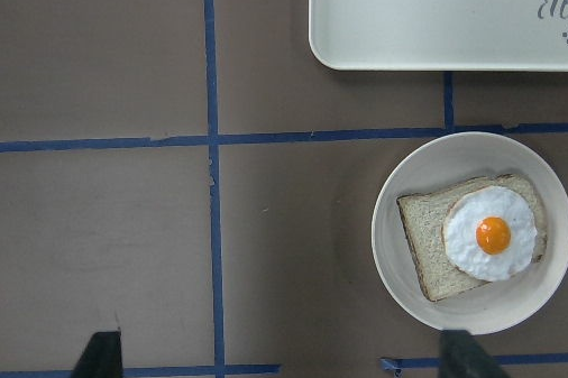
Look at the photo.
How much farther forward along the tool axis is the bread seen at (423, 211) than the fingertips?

Roughly 348 mm.

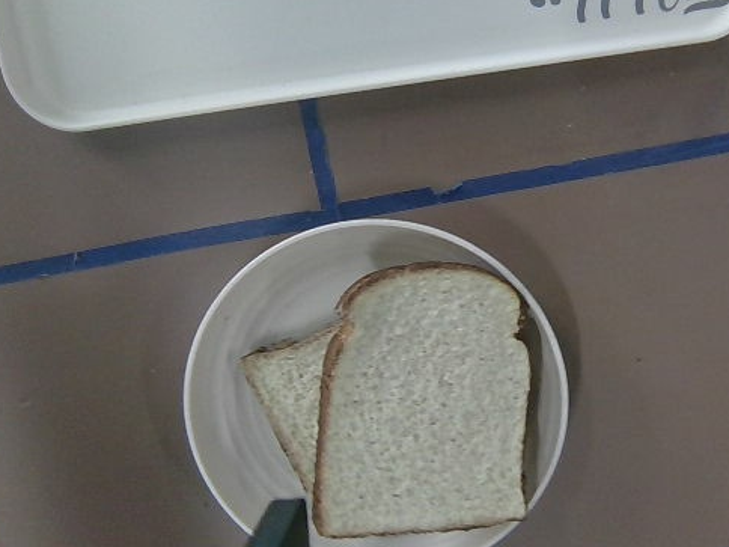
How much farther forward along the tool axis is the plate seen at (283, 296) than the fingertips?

Roughly 210 mm.

